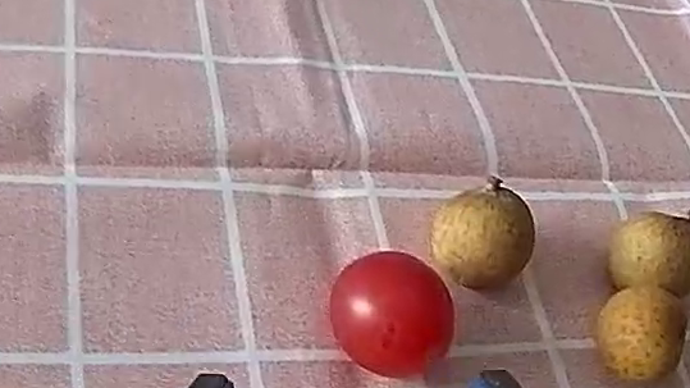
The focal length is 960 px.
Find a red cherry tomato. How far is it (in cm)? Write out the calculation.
Pixel: (392, 313)
Edges: (391, 250), (391, 378)
Apparent size = 378 − 250 = 128 px
True size ≈ 2.8 cm
Distance from the camera = focal length × true size / apparent size = 960 × 2.8 / 128 = 21.0 cm
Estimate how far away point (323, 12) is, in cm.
29.5
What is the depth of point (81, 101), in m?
0.242
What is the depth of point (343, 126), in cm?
26.1
